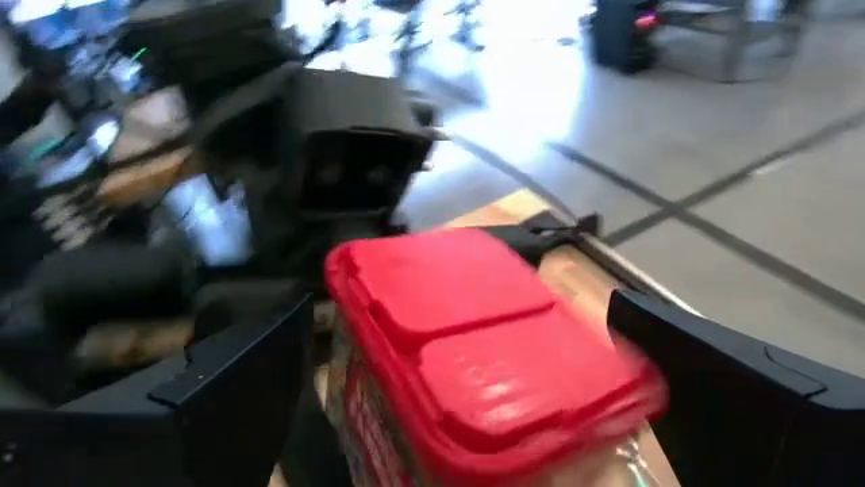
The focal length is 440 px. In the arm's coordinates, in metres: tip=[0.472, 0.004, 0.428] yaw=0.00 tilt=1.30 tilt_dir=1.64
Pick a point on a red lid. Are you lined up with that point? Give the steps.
Red lid: pixel (508, 386)
Going straight down, the gripper lands at: (470, 313)
Offset right in the image ≈ 0.007 m
Offset up in the image ≈ -0.034 m
Image right, in the arm's axes = (cos(yaw), sin(yaw)) = (cos(0.00), sin(0.00)) = (1.000, 0.000)
Image up, in the arm's axes = (-sin(yaw), cos(yaw)) = (0.000, 1.000)
Move = offset right * image right + offset up * image up = 0.007 * (1.000, 0.000) + (-0.034) * (0.000, 1.000) = (0.007, -0.034) m
Goal = tip + move = (0.472, 0.004) + (0.007, -0.034) = (0.479, -0.030) m
Length of the move = sqrt(0.007^2 + (-0.034)^2) = 0.035 m
Lined up (within 0.02 m)? 0.035 >= 0.02, so no
